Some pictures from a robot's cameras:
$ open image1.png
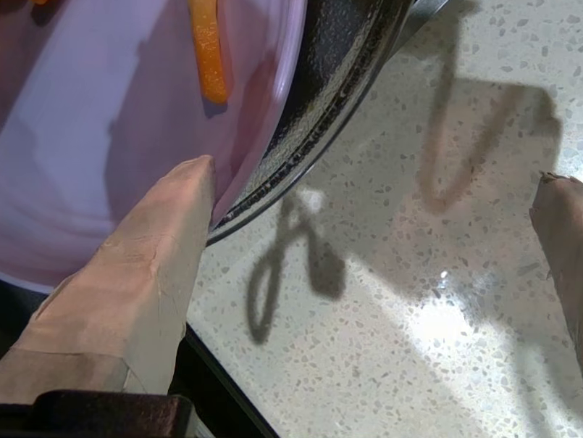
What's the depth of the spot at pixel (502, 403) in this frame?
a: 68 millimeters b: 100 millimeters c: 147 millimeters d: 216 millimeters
d
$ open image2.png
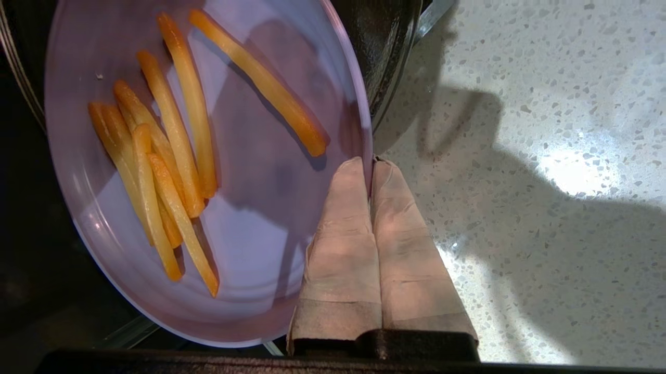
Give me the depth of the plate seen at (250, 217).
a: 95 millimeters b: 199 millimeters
b
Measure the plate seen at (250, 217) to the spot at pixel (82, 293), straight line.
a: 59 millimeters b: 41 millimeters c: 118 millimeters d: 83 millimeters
c
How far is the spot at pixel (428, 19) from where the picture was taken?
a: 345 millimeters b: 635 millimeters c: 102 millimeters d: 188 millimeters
d
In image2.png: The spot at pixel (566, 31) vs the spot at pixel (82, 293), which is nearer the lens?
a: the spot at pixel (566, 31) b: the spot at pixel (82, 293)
a
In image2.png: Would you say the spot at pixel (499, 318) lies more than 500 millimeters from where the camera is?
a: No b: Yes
a
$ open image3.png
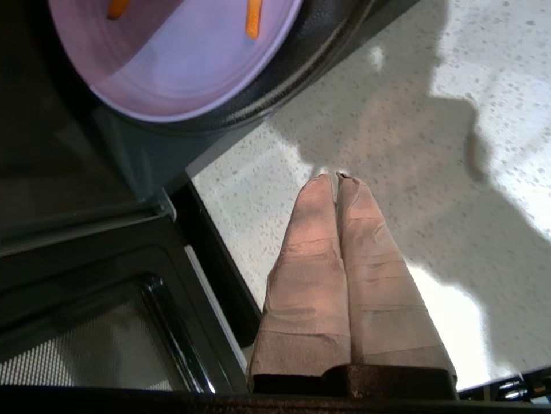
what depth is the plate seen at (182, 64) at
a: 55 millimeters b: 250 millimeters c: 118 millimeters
b
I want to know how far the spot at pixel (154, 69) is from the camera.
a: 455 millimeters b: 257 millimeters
b
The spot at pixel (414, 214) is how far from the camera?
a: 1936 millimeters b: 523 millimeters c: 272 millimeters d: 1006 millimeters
c
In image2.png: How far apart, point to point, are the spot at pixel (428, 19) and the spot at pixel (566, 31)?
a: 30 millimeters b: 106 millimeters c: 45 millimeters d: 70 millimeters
d
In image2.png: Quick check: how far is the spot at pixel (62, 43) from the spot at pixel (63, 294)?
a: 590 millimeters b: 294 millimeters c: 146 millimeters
c
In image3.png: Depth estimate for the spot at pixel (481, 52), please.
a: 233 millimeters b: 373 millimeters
a
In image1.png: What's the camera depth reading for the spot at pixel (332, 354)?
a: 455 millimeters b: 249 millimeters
b
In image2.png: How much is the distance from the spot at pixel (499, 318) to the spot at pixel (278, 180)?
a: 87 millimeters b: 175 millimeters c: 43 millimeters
b
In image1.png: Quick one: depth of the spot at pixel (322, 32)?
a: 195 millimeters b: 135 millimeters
b
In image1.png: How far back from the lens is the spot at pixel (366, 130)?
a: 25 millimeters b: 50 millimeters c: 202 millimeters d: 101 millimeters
c
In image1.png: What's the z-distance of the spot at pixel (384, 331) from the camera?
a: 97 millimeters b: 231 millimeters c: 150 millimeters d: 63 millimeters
b
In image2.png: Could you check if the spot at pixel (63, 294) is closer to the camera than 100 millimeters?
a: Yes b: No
b
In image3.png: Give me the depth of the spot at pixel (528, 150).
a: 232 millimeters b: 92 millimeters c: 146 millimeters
a
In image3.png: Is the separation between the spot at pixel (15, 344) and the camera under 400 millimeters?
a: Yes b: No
a
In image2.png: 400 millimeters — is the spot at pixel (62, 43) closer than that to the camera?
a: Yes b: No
a
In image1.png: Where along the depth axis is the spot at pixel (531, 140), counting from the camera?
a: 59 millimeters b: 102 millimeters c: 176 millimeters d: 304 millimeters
c
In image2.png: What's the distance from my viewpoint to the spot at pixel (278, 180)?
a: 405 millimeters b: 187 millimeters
b
